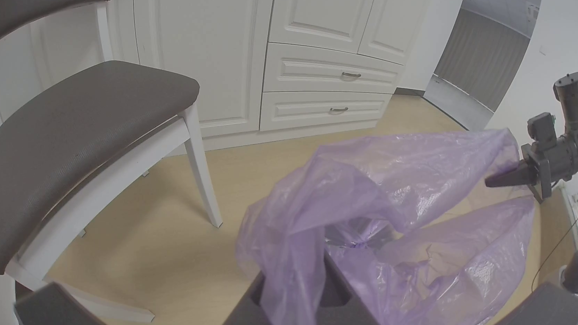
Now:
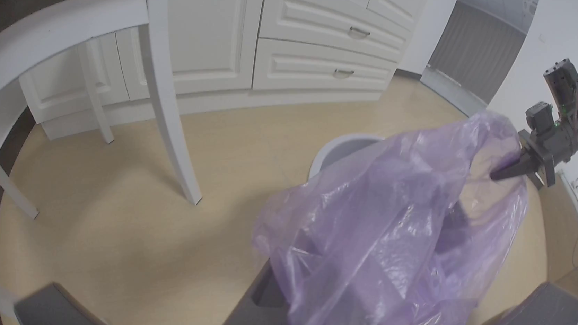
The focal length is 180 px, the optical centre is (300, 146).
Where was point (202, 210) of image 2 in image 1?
[223, 231]
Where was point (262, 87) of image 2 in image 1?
[268, 128]
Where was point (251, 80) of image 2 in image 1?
[258, 124]
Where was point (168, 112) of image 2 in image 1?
[204, 178]
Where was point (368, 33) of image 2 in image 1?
[359, 75]
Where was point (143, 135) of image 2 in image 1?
[173, 170]
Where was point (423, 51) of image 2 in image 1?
[425, 68]
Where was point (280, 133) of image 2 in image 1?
[282, 168]
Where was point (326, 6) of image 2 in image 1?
[319, 59]
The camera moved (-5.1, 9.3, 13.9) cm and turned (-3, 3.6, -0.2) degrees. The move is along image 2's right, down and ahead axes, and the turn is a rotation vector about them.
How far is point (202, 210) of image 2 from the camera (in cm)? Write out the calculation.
Same point in image 1: (223, 231)
Lens distortion: too large to triangulate
Estimated depth: about 34.4 cm
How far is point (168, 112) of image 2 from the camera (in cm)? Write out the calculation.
Same point in image 1: (204, 178)
Lens distortion: too large to triangulate
Estimated depth: about 20.2 cm
